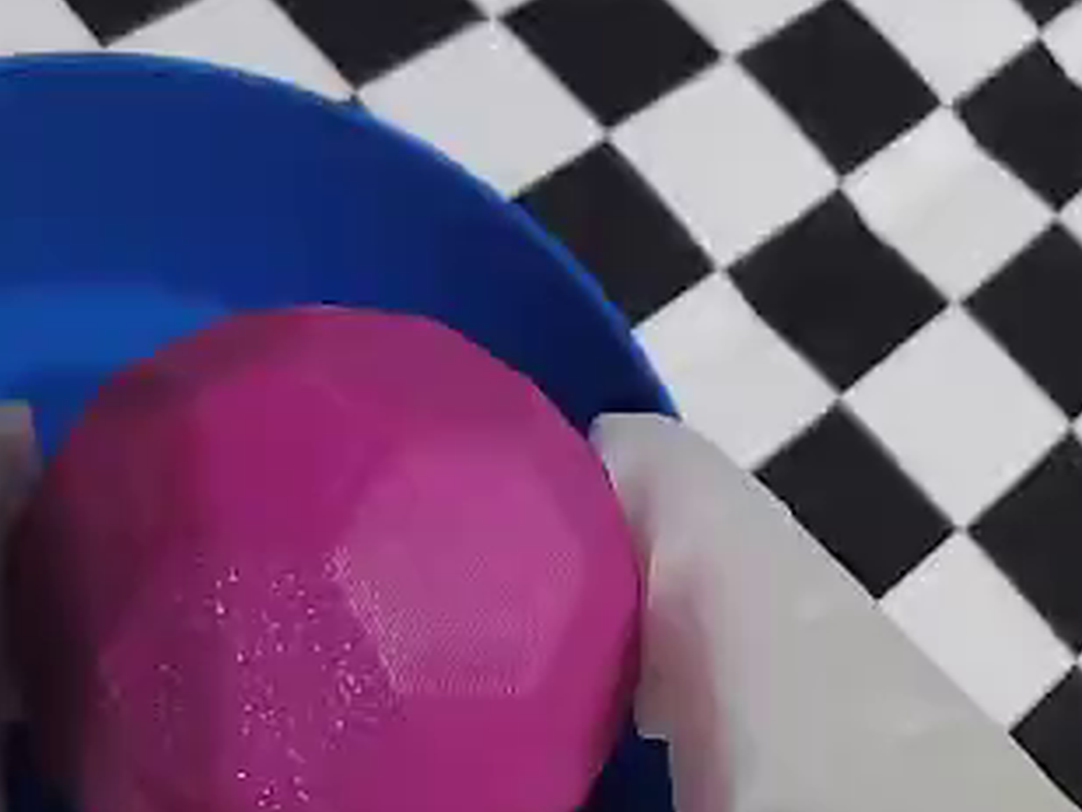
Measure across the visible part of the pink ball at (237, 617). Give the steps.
Actual span ≈ 3.6 cm
Endpoints: (15, 617), (639, 617)
Span in the image = 639 - 15 = 624 px
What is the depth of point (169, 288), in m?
0.20
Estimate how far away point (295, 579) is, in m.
0.10
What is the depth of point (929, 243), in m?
0.21
